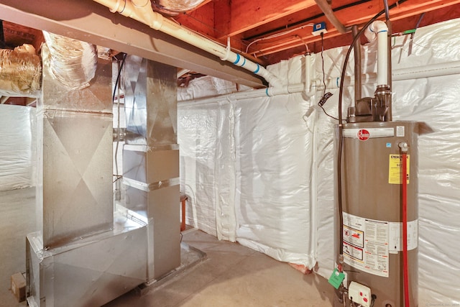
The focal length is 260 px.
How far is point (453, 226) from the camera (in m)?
1.962
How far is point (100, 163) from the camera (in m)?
2.277
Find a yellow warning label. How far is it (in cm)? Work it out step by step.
Position in the image: (397, 169)
Edges: (394, 183), (399, 154)
Apparent size = √((399 − 394)² + (183 − 154)²) = 29 px
Real size ≈ 18.7 cm
Distance from the camera = focal length × real size ÷ apparent size = 260 × 18.7 ÷ 29 = 167.7 cm
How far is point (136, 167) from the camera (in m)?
2.561
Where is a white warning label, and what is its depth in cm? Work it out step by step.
Position in the image: (366, 244)
Edges: (351, 214), (380, 275)
Apparent size = √((380 − 351)² + (275 − 214)²) = 68 px
Real size ≈ 44.9 cm
Distance from the camera = focal length × real size ÷ apparent size = 260 × 44.9 ÷ 68 = 171.7 cm
